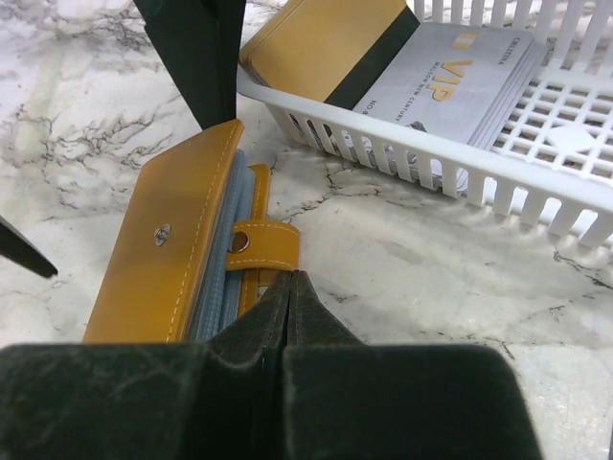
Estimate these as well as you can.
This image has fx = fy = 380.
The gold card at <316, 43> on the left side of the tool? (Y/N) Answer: N.
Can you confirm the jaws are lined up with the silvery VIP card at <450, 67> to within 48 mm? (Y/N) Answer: N.
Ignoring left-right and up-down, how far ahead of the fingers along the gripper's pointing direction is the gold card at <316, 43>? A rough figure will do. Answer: Around 93 mm.
